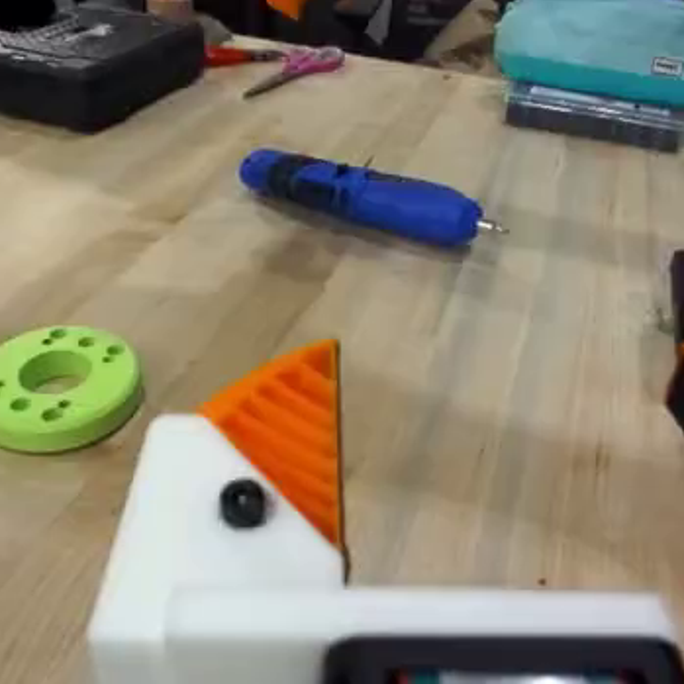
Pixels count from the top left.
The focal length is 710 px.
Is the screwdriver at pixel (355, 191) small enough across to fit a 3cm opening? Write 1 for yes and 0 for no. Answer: 0
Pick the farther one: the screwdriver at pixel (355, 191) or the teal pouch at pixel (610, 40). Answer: The teal pouch.
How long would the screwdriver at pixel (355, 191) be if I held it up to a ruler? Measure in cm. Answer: 22.5cm.
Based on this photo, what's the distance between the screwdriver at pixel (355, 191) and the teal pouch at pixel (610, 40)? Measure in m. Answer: 0.376m.
